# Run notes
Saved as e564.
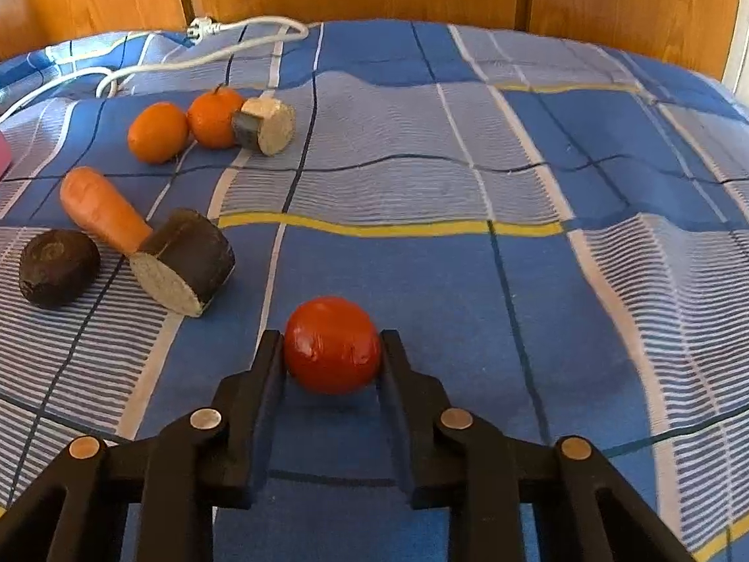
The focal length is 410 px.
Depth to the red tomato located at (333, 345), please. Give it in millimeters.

104 millimeters

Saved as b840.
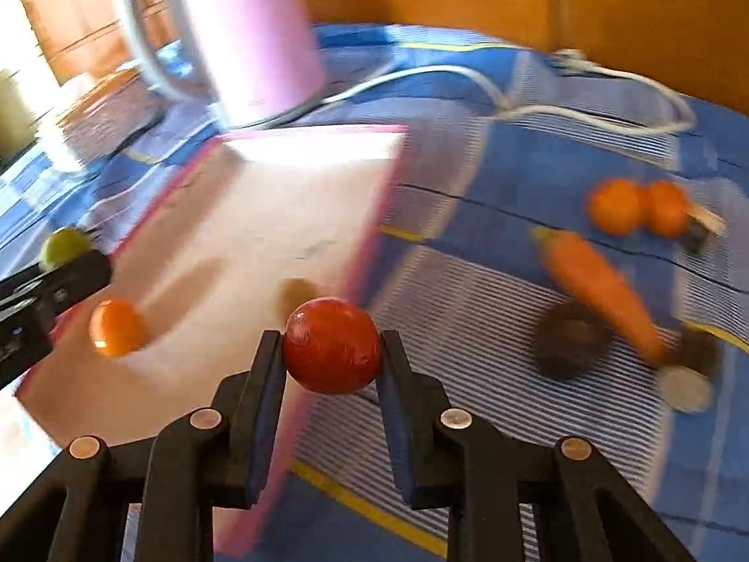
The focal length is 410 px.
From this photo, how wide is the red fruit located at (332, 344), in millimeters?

26 millimeters

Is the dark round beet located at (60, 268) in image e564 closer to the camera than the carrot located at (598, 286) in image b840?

yep

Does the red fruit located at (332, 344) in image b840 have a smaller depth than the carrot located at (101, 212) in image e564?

yep

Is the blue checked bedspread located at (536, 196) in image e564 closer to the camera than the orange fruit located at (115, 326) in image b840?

yep

